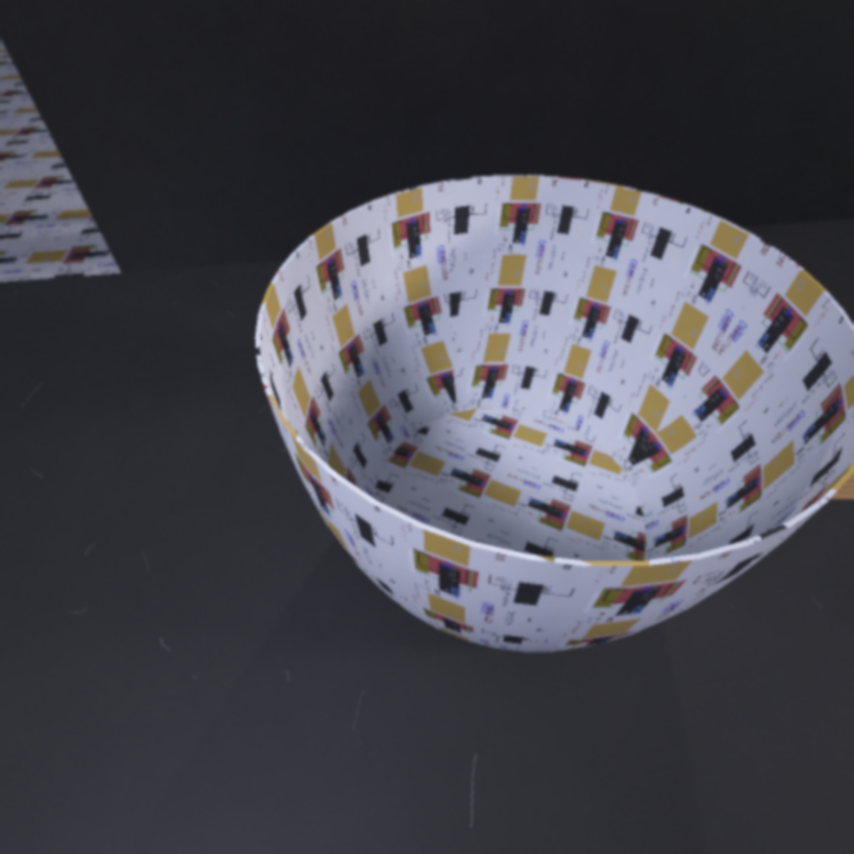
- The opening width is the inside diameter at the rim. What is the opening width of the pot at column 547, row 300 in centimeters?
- 22.2 centimetres.
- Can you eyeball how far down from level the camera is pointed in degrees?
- 49°.
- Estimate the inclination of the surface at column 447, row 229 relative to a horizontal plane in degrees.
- 87°.
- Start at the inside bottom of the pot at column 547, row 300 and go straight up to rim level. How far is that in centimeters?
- 14.9 centimetres.
